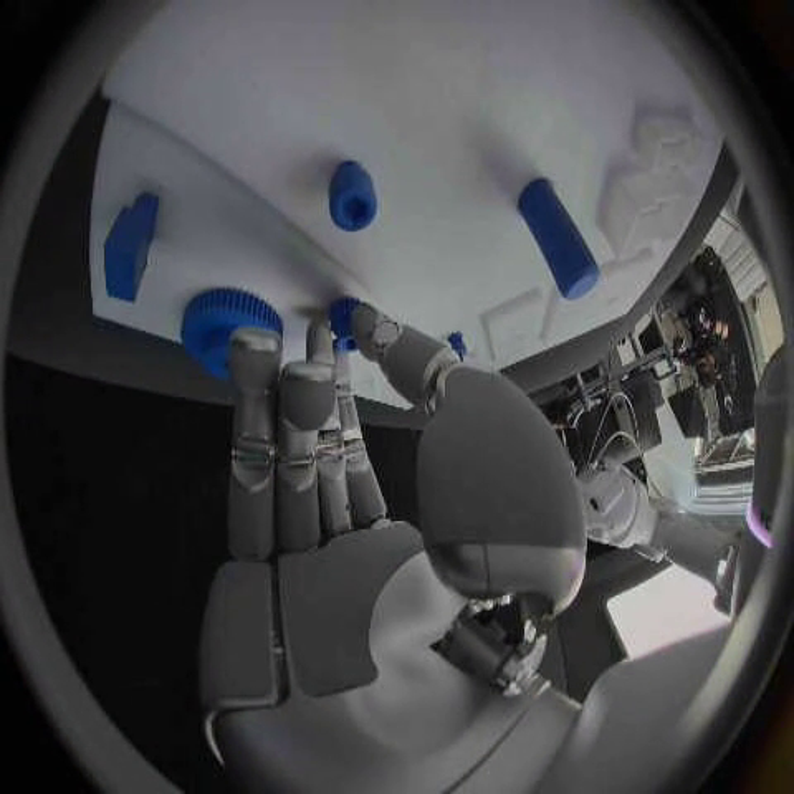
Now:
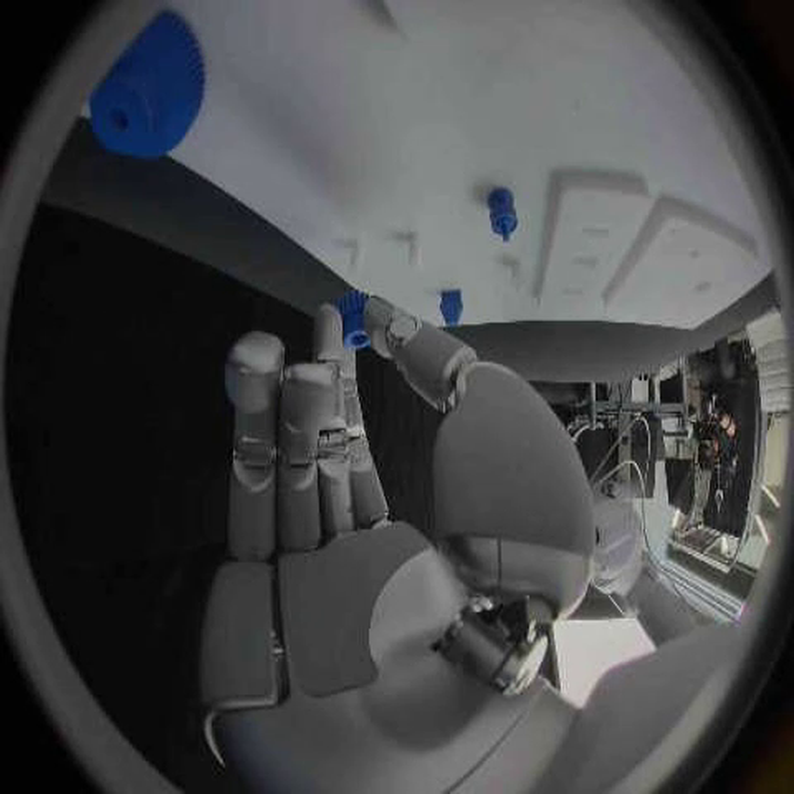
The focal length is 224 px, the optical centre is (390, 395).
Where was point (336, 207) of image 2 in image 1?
[358, 368]
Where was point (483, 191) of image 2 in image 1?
[444, 336]
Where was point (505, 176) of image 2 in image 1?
[455, 327]
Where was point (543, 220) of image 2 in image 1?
[483, 331]
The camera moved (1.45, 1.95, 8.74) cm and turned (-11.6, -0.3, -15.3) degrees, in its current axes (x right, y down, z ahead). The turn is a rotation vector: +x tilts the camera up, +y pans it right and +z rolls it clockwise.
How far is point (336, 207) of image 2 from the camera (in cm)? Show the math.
Match in image 1: (358, 368)
Lens distortion: too large to triangulate
Depth ~ 11.1 cm
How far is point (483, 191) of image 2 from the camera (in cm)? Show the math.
Match in image 1: (444, 336)
Lens distortion: too large to triangulate
Depth ~ 9.0 cm
